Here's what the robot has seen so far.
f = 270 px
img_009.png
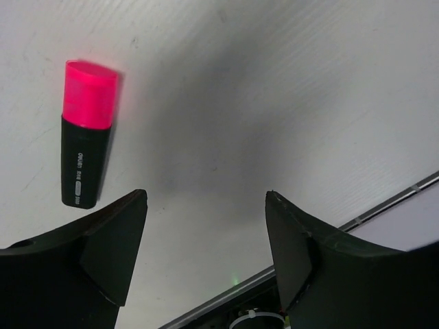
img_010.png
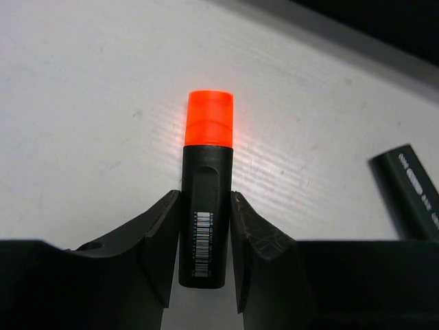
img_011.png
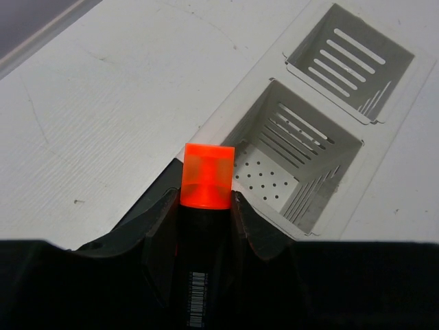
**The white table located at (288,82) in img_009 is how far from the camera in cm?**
16.2 centimetres

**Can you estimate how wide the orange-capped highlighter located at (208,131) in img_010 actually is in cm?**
2.5 centimetres

